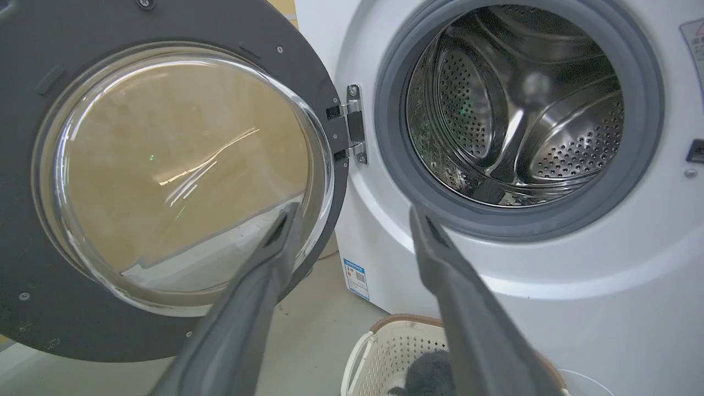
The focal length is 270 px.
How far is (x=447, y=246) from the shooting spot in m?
0.09

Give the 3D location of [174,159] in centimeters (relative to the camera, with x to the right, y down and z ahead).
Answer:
(-22.8, -4.8, 34.6)

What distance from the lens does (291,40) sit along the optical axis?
0.36 m

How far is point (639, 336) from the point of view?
0.983 ft

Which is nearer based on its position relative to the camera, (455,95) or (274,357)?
(274,357)

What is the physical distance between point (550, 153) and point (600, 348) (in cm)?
43.6

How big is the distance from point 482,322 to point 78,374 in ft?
3.27

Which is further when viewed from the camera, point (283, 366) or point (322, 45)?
point (283, 366)

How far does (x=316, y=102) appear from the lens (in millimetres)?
413

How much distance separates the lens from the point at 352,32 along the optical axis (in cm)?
39.8

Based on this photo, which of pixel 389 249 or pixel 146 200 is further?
pixel 389 249

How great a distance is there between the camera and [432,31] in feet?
1.10

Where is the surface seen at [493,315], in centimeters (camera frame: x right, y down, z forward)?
(3.4, 2.9, 6.4)

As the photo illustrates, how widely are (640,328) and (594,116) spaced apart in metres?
0.43

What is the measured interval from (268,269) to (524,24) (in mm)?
697

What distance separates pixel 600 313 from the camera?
32.0 cm

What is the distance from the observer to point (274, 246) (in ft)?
0.29
